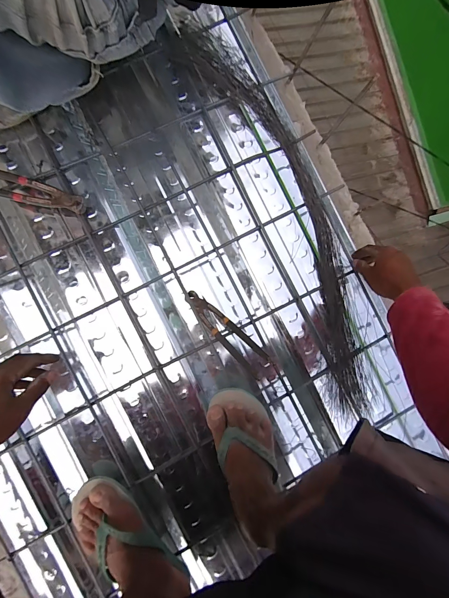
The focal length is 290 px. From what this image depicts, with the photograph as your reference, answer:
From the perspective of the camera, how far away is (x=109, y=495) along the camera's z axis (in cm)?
51.3

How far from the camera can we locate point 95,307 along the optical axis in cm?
55.3

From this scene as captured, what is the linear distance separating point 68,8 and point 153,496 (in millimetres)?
771

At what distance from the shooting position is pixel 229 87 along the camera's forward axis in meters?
0.592

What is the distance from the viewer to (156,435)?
0.550 m

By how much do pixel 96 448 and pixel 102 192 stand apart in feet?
1.642

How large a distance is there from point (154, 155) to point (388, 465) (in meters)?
0.646

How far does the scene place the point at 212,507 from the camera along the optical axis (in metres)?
0.565

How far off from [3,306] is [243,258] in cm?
46.7

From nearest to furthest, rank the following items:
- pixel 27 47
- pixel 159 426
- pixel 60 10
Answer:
pixel 60 10 → pixel 27 47 → pixel 159 426

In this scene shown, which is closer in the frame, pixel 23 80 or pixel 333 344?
pixel 23 80

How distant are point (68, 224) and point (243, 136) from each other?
39.1cm

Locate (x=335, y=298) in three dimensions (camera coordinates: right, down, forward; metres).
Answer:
(0.225, -0.001, 0.587)

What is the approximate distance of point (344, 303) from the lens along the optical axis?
586 millimetres

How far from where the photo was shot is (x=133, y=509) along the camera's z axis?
51.9cm

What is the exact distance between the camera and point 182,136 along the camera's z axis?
0.595 m

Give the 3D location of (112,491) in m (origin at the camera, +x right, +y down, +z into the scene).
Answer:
(-0.199, 0.343, 0.520)

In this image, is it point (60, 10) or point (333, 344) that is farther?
point (333, 344)

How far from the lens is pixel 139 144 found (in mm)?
612

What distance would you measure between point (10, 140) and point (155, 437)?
2.025 ft

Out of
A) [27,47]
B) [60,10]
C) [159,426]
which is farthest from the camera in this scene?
[159,426]

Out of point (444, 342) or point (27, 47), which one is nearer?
point (444, 342)

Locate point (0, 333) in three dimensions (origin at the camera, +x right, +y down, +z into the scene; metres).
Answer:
(-0.424, 0.066, 0.553)
